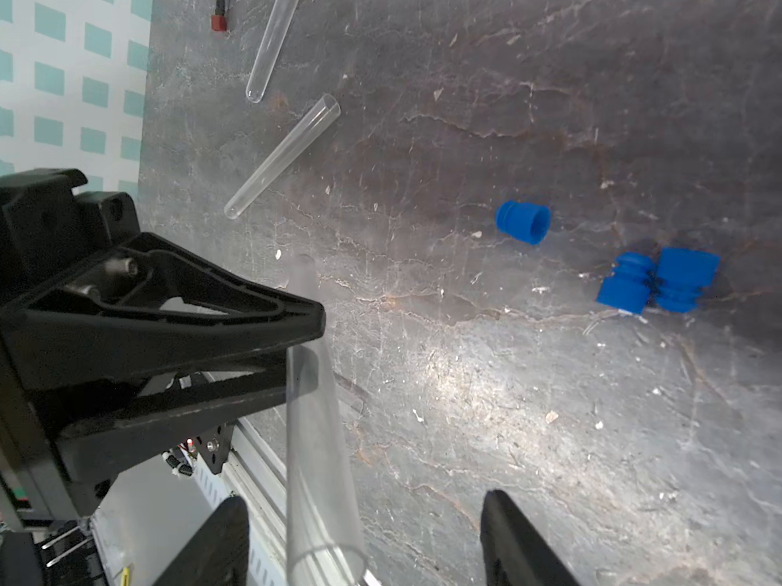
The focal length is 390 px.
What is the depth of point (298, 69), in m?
0.289
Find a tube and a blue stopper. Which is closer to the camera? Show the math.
Tube: at (325, 110), depth ≈ 25.8 cm
Blue stopper: at (524, 221), depth ≈ 16.8 cm
Comparison: 16.8 < 25.8
Closer to the camera: blue stopper
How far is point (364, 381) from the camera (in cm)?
25.8
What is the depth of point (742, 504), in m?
0.136
